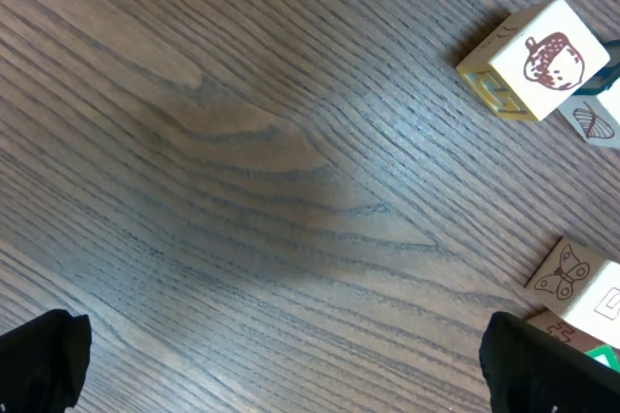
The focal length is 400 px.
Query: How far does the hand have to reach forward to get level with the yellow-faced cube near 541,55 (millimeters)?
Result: 75 mm
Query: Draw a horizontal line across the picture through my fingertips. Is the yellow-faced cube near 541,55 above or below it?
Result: above
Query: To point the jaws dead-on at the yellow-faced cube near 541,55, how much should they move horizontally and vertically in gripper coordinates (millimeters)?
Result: 96 mm to the right / 56 mm up
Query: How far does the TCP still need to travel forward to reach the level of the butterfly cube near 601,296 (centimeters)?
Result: 5.4 cm
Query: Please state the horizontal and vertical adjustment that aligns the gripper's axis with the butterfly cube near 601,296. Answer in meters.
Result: 0.134 m to the right / 0.035 m down
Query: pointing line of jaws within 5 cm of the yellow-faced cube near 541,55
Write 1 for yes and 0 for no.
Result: 0
